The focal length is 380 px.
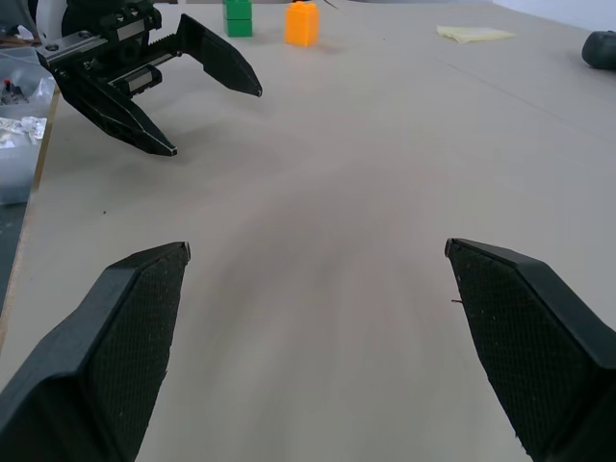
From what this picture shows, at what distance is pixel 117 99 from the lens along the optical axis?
0.209 metres

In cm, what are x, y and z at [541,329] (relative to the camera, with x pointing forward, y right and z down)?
(6.5, 4.2, 1.8)

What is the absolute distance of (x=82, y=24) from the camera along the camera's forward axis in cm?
21.8

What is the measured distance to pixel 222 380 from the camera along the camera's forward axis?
12.8cm

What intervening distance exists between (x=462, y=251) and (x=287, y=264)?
0.091m

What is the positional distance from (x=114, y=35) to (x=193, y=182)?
9.6cm

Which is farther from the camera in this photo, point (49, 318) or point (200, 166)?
point (200, 166)

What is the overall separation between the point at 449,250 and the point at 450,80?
353mm

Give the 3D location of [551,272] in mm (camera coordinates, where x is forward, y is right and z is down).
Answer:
(72, 48, 8)

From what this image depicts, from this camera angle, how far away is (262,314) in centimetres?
15.2

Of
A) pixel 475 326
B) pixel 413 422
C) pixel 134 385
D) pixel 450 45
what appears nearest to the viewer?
pixel 134 385

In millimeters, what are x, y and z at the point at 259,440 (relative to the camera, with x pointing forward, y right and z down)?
(114, -13, 64)

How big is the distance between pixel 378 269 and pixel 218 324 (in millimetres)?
74

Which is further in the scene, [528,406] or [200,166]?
[200,166]

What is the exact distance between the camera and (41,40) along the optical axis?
221 mm

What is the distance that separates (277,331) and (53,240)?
0.401 ft

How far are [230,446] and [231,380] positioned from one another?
0.022 m

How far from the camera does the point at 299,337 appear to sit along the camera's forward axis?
0.145 m

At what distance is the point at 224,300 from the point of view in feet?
0.509

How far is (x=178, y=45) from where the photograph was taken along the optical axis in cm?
26.0

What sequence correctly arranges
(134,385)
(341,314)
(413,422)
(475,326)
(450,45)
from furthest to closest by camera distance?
1. (450,45)
2. (341,314)
3. (413,422)
4. (475,326)
5. (134,385)

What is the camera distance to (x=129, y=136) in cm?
22.3
